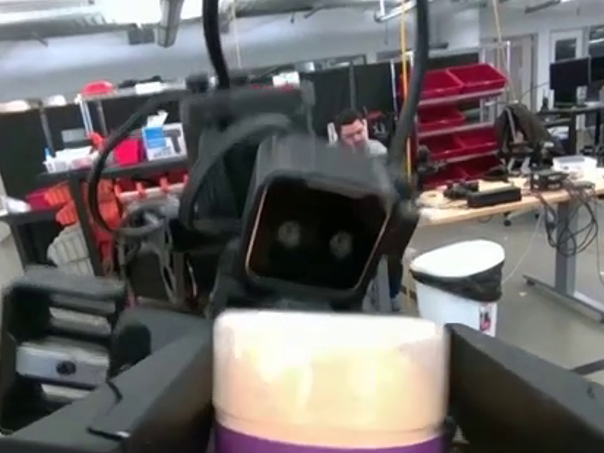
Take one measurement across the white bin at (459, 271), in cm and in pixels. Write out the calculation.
Real size ≈ 39.2 cm
Edge pixels: (416, 281), (500, 288)
Size in the image = sqrt((500 - 416)^2 + (288 - 281)^2) = 84 px
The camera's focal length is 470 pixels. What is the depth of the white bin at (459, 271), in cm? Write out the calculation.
Distance from the camera = focal length * real size / size in the image = 470 * 39.2 / 84 = 219.3 cm
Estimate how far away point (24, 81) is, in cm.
521.0
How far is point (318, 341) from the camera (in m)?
0.07
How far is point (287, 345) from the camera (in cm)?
7.6
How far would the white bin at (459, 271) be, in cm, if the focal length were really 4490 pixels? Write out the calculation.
Distance from the camera = focal length * real size / size in the image = 4490 * 39.2 / 84 = 2095.3 cm
